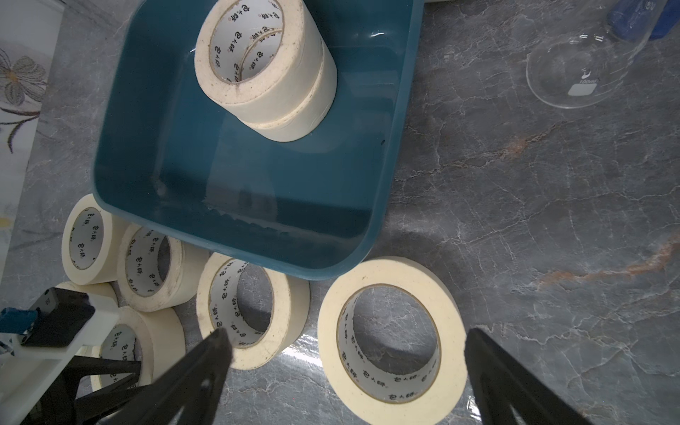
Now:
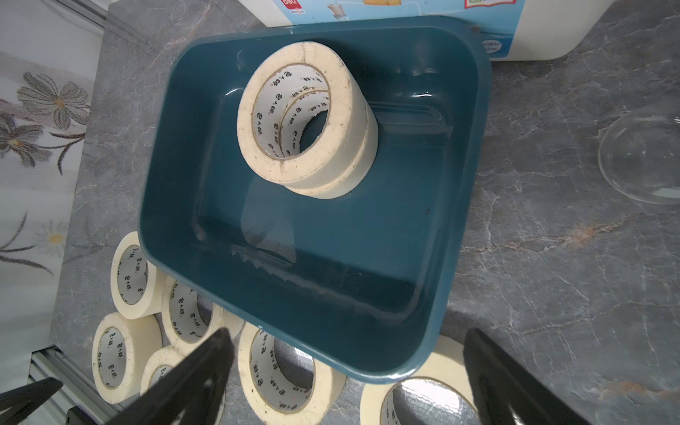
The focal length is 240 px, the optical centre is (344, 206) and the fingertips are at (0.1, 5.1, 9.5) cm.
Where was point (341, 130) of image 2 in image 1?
[294, 48]
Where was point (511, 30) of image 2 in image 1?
out of view
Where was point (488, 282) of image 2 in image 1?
[438, 200]
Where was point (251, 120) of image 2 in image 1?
[209, 51]
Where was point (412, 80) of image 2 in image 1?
[366, 20]
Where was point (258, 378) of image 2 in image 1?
[217, 320]
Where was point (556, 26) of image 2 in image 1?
out of view
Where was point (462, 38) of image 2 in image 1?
out of view
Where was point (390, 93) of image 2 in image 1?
[348, 35]
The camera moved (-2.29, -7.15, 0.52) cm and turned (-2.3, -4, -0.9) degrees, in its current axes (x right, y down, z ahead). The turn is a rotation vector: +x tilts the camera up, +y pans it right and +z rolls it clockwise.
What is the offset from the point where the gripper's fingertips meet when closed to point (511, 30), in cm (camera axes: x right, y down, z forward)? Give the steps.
In image 1: out of view, so can't triangulate
Depth by eye: about 16.8 cm
Right of the camera: about 11.7 cm
Down from the camera: about -11.6 cm
From the fingertips = (right, down, depth) - fingertips = (11.7, -11.6, 16.8) - (0.1, 5.1, 9.5) = (11.6, -16.7, 7.3) cm
Is that point where the fingertips would close? no
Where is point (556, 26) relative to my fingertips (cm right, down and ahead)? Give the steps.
In image 1: out of view, so can't triangulate
Depth by eye: about 15.9 cm
Right of the camera: about 14.1 cm
Down from the camera: about -11.2 cm
From the fingertips = (right, down, depth) - fingertips = (14.1, -11.2, 15.9) - (0.1, 5.1, 9.5) = (14.0, -16.3, 6.4) cm
Is that point where the fingertips would close? no
